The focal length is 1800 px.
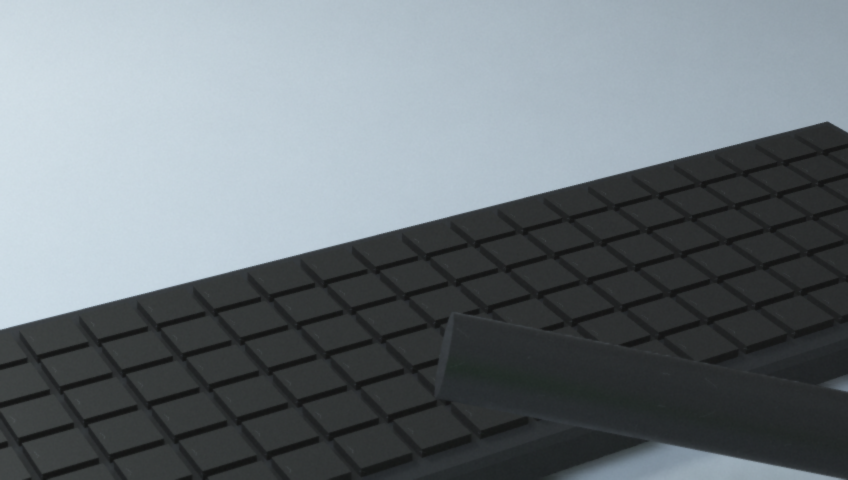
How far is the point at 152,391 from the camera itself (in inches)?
20.34

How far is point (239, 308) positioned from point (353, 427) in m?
0.07

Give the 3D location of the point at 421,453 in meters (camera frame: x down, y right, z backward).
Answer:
(0.059, -0.001, -0.496)

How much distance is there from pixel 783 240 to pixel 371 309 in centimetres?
14.9

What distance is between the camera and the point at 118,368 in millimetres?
529

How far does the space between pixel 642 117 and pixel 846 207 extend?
12.3cm

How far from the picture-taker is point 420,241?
1.967 feet

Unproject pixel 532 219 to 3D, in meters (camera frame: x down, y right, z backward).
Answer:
(-0.007, 0.037, -0.615)

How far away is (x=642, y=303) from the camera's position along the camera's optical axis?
0.57 meters

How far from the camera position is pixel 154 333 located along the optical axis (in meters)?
0.55

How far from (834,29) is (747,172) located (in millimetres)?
195

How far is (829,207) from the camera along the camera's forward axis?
0.63 m

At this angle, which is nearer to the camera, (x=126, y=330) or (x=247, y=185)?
(x=126, y=330)

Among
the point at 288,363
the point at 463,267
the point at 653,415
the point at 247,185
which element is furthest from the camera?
the point at 247,185

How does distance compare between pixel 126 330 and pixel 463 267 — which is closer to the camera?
pixel 126 330

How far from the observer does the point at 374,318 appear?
1.822 feet

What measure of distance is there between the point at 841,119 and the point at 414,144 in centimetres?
17.7

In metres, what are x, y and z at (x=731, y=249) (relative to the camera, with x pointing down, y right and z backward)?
(0.003, 0.102, -0.600)

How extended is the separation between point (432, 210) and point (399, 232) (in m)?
0.05

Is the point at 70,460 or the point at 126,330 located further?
the point at 126,330

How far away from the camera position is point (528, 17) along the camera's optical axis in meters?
0.83

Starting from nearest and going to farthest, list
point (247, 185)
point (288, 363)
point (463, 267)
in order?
point (288, 363), point (463, 267), point (247, 185)

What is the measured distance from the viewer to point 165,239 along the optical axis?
0.63 m
